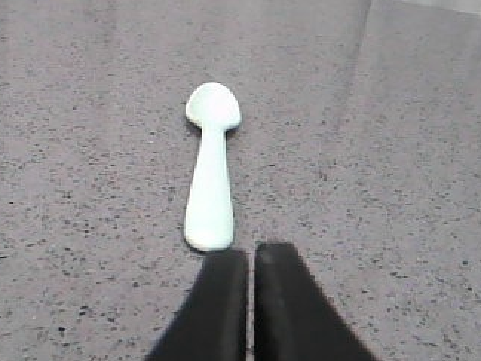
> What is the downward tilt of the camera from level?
30 degrees.
